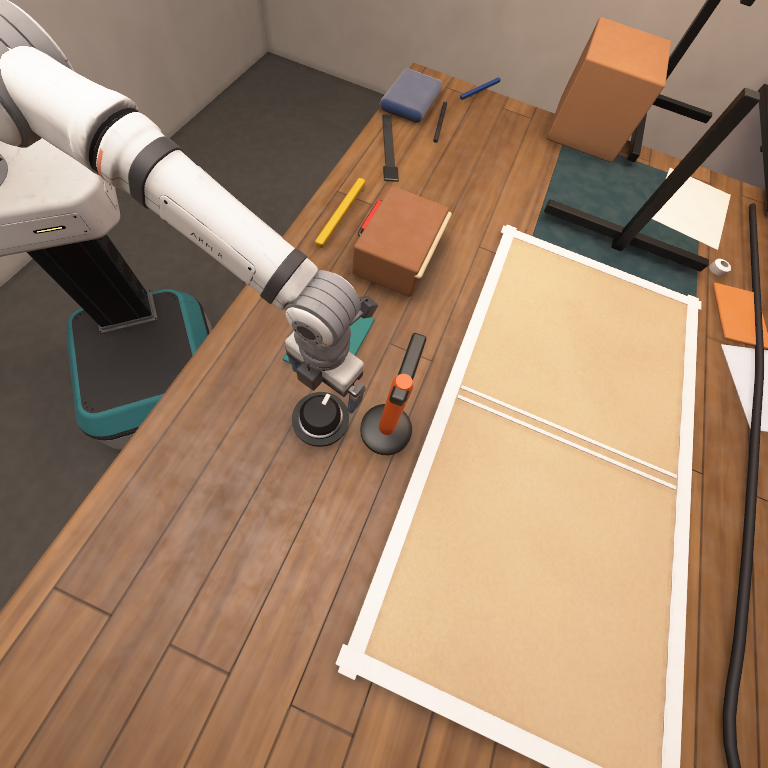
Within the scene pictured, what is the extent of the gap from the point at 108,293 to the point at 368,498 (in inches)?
41.91

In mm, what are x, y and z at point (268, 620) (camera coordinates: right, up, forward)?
(-180, -369, 600)

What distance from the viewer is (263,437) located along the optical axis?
0.720m

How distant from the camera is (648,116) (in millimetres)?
2094

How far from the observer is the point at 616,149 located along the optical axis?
1.167 metres

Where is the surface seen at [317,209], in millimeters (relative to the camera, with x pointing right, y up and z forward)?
(-169, 444, 980)

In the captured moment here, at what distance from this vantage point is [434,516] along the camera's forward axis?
683 mm

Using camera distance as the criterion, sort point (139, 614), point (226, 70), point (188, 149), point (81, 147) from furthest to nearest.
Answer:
point (226, 70) > point (188, 149) > point (139, 614) > point (81, 147)

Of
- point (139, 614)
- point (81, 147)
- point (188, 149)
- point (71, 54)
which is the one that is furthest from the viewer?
point (188, 149)

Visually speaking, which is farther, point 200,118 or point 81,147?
point 200,118

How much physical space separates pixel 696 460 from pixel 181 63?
2.776 meters

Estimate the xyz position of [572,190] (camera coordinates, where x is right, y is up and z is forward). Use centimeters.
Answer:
(55.0, 56.5, 112.5)

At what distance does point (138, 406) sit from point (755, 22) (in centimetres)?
295.1

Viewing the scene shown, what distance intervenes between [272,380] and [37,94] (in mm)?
504

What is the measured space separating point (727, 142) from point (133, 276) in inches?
115.15

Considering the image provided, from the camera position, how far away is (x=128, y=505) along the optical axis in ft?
2.119

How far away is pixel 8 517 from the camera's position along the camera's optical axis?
127.6 centimetres

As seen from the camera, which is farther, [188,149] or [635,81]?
[188,149]

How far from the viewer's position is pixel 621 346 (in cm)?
89.1

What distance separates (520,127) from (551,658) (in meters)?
1.411

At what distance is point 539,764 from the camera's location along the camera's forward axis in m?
0.564

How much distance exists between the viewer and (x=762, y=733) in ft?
2.006
